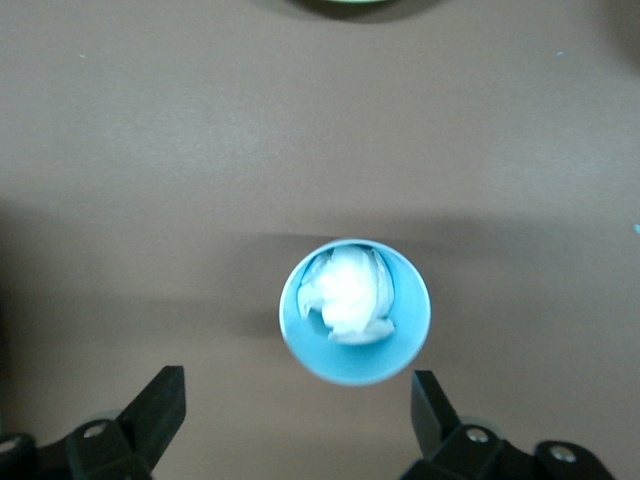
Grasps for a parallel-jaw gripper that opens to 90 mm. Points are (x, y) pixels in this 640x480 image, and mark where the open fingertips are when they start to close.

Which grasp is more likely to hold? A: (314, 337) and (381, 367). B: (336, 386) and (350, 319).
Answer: B

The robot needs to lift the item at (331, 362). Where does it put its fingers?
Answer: [[354, 219], [433, 319]]

